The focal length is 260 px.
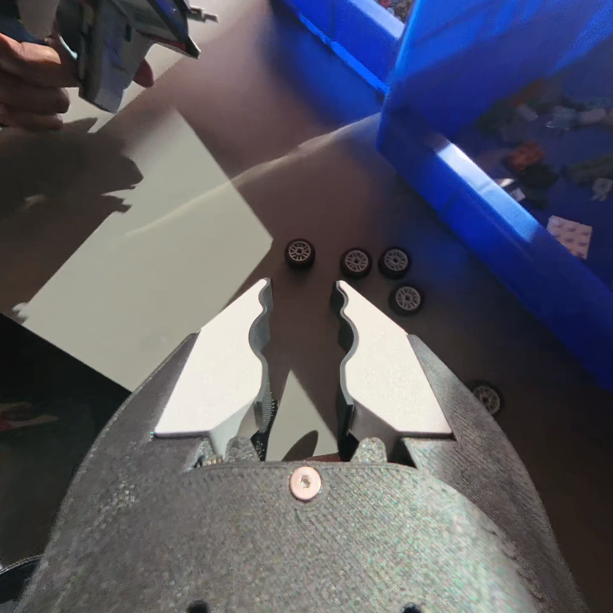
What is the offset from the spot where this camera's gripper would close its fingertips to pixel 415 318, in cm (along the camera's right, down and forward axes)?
(7.2, 2.2, 1.3)

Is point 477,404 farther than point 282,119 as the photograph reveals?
No

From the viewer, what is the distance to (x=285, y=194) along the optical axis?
0.195 metres

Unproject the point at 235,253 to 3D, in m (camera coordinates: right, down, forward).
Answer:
(-0.051, -0.038, 0.185)

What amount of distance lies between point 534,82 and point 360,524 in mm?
305

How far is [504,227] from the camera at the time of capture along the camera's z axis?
12.4cm

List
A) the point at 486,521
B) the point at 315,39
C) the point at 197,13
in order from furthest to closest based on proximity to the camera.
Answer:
the point at 315,39
the point at 197,13
the point at 486,521

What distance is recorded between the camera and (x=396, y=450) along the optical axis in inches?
2.57

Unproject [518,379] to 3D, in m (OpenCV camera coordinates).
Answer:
(0.126, 0.044, 0.153)

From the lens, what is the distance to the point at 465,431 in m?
0.064

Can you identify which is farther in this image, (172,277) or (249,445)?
(172,277)

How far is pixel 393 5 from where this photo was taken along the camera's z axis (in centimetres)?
22.9

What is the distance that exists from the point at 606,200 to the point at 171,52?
37.2 centimetres

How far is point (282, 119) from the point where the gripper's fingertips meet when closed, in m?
0.154

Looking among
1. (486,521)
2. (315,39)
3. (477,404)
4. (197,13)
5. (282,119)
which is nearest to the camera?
(486,521)

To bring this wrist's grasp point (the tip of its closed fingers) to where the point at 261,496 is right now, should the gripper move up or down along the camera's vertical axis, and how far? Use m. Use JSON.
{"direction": "down", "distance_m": 0.051}

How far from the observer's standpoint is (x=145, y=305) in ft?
0.586

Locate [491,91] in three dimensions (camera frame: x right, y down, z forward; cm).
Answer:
(12.8, -14.9, 17.9)

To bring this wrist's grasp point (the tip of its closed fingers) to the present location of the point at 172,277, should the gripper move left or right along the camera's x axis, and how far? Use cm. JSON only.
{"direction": "left", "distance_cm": 9.4}

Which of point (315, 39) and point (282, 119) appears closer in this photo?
point (282, 119)

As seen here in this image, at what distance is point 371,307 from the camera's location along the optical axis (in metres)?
0.111

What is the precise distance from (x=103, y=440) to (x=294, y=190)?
0.605ft

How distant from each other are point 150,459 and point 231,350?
0.036 m

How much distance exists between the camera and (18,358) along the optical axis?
0.292 meters

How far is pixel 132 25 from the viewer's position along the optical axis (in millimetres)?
172

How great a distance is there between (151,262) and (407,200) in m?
0.192

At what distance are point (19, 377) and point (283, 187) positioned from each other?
367 millimetres
